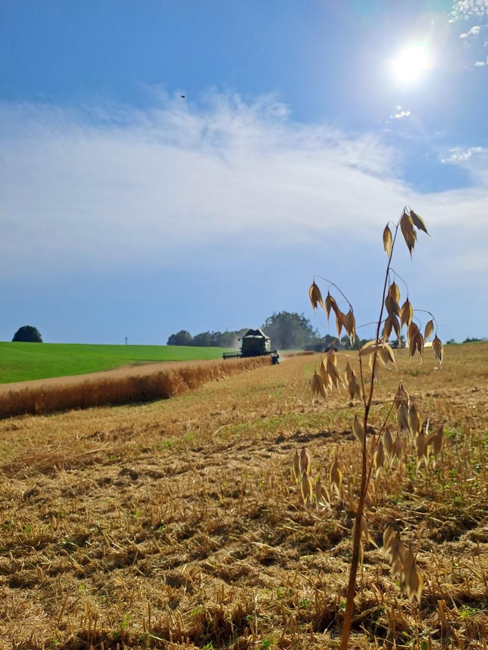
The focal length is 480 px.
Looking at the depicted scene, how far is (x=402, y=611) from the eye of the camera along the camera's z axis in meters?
3.52

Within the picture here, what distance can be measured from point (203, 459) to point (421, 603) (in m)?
5.19

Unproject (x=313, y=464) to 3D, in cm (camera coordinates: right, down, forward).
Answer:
(99, 200, 688)

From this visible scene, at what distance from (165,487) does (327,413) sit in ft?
16.2

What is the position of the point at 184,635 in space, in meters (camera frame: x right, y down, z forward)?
(-0.47, 2.45, 3.78)

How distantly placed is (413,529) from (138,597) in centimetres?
275

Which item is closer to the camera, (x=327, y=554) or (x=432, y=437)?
(x=432, y=437)

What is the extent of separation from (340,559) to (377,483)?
56.0 inches

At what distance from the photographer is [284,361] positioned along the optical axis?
2333 inches

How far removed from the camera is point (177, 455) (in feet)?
29.3

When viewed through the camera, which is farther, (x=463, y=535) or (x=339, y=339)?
(x=463, y=535)

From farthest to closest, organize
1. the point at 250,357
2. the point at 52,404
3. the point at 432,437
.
the point at 250,357 > the point at 52,404 > the point at 432,437

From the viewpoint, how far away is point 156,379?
24281mm

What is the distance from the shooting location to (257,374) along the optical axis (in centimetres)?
3044

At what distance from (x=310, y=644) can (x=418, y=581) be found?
164 cm

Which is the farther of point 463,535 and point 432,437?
point 463,535

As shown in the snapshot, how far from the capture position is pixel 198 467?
26.1ft

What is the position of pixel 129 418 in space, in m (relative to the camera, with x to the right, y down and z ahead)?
(-3.55, 2.91, 14.86)

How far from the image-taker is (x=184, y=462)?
836 centimetres

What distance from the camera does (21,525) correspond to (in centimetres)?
643

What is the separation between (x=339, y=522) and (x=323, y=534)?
30 cm

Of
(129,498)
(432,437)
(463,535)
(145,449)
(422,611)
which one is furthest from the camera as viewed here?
(145,449)

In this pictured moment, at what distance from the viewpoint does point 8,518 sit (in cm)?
677
